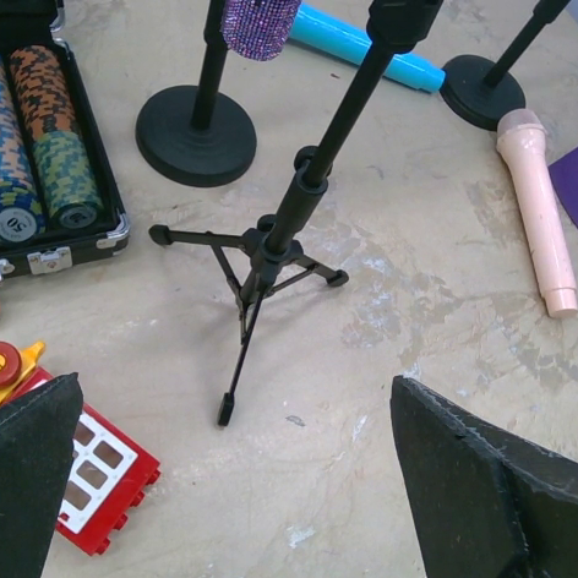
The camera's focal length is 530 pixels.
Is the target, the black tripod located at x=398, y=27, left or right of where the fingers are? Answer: right
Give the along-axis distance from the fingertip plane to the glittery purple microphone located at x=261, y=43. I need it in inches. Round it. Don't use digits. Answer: eight inches
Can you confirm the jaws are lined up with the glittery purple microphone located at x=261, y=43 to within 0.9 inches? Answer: yes
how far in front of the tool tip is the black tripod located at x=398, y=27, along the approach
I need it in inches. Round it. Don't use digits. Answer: five inches
